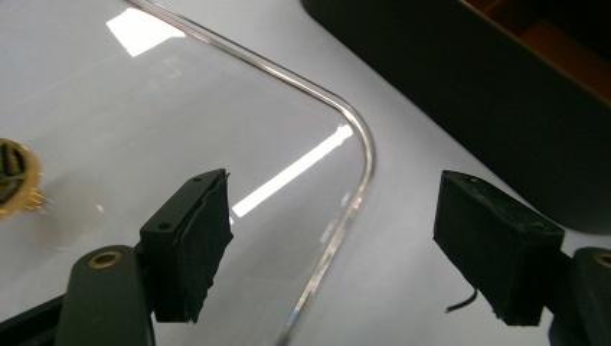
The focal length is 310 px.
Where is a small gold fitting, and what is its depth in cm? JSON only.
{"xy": [16, 176], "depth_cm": 11.0}
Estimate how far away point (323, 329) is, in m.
0.134
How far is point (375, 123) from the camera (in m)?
0.178
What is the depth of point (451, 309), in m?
0.141
